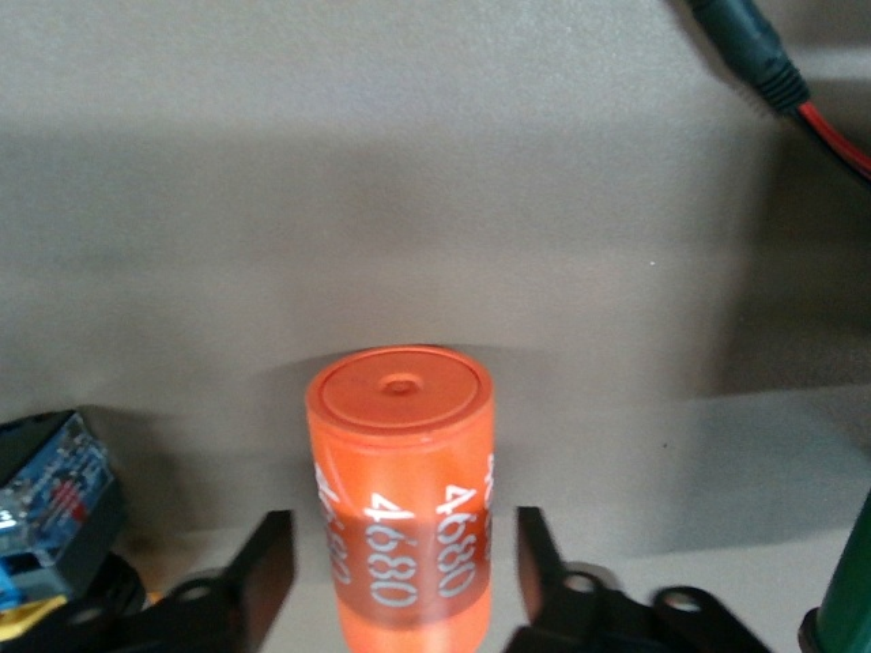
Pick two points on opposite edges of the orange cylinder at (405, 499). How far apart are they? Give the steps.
Real span ≈ 4.1 cm
Opposite edges: (320, 499), (490, 499)
Apparent span = 490 − 320 = 170 px
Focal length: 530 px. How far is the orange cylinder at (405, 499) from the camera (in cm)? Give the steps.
Distance from the camera = focal length × real span ÷ apparent span = 530 × 4.1 ÷ 170 = 12.8 cm
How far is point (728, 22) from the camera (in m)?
0.123
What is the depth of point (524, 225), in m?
0.141
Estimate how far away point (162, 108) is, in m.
0.117
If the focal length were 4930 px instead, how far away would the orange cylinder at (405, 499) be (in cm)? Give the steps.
Distance from the camera = focal length × real span ÷ apparent span = 4930 × 4.1 ÷ 170 = 118.9 cm
